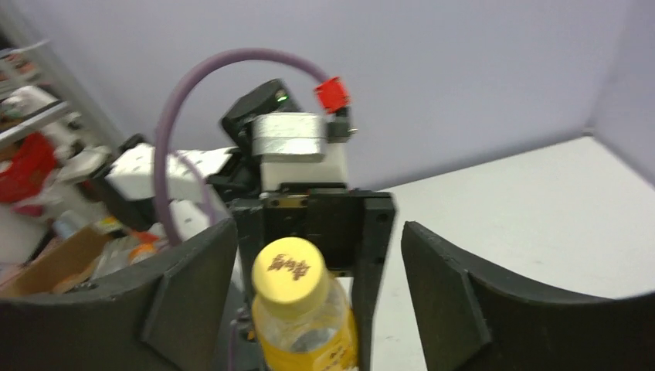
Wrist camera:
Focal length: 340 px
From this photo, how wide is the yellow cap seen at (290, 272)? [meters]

0.030 m.

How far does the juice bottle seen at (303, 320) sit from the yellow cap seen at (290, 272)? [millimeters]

27 mm.

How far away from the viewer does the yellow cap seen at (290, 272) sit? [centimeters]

13.7 cm.

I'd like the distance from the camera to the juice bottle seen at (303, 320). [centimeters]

14.8 cm.

